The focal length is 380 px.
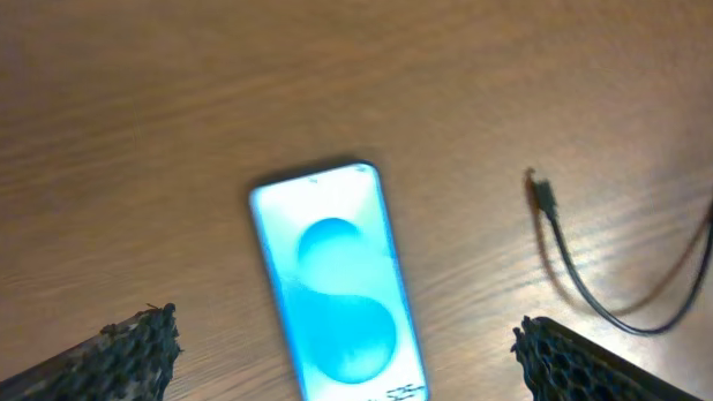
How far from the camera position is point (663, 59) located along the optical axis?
0.261 m

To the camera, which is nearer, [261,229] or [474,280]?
[261,229]

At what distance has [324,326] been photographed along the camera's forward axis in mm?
225

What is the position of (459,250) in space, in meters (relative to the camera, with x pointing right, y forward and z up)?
(0.067, 0.244, -0.033)

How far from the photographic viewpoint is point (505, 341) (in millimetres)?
251

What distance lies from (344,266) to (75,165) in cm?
16.3

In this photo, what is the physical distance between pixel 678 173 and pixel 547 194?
10.7cm

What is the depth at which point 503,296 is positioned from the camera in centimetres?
24.9

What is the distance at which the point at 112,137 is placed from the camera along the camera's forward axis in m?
0.211

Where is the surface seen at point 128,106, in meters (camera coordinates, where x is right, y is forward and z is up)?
(-0.130, 0.212, 0.054)

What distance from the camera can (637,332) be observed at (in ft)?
0.868

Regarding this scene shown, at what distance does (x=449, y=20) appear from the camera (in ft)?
0.780

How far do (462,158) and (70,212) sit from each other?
0.235 meters

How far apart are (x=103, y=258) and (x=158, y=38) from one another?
0.131 metres

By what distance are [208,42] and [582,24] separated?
0.796 feet

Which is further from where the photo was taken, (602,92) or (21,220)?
(602,92)

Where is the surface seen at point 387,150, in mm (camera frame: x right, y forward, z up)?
(19, 235, 31)

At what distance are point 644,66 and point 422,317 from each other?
23.2 centimetres

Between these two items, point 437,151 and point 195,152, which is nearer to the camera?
point 195,152

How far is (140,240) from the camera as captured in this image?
0.215 metres

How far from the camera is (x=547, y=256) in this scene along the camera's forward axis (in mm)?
253
